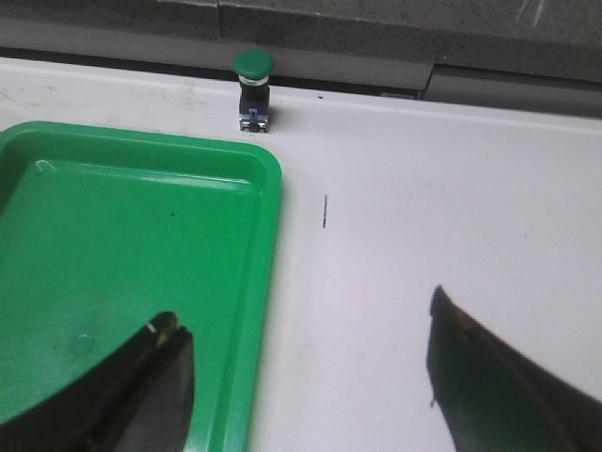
### Horizontally in the photo, is the path from the green tray seen at 126,226 to the green button to the right or to the left?
Right

### which way vertically in the image should the gripper go to back away from the green button, down or up?
Down

### vertically in the picture, does the green tray seen at 126,226 go down or up to reach the green button?
Up

